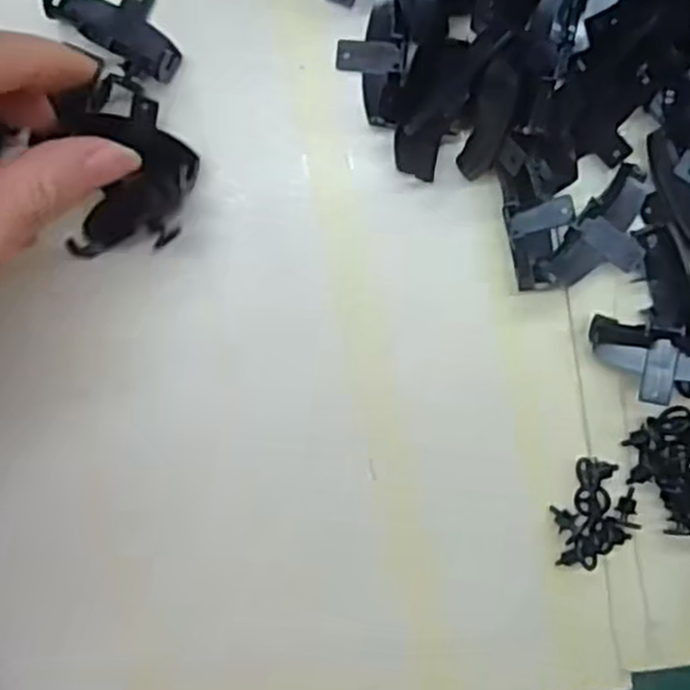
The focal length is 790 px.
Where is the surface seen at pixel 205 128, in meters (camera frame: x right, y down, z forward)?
(-0.043, -0.067, 0.246)

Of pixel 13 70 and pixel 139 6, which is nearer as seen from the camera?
pixel 13 70

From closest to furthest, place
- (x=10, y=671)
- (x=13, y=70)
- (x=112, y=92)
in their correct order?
(x=13, y=70), (x=112, y=92), (x=10, y=671)

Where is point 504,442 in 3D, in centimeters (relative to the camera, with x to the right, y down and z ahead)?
(5.0, 3.0, 24.7)

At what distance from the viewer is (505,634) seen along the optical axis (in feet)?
0.84

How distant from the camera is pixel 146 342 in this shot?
267 millimetres

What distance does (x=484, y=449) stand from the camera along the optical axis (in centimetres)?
24.8

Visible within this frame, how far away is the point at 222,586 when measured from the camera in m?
0.27

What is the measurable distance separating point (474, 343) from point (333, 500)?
0.07m

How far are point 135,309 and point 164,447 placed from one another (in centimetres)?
4.7

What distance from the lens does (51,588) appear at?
0.933 ft

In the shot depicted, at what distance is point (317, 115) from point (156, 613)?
17.1cm

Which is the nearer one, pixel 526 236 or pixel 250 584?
pixel 526 236

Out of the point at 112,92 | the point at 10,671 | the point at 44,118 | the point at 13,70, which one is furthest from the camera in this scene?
the point at 10,671

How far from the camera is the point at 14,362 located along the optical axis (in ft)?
0.90

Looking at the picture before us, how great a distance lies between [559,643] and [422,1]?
0.20 meters

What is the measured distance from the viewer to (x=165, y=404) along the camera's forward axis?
0.27 m

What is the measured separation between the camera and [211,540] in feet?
0.88

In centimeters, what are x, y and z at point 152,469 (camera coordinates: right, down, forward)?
(-6.3, 4.1, 27.2)

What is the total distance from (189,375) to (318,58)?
0.11 meters

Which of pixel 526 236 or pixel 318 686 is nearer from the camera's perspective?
pixel 526 236

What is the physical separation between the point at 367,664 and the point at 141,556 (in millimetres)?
83

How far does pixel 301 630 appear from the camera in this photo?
266mm
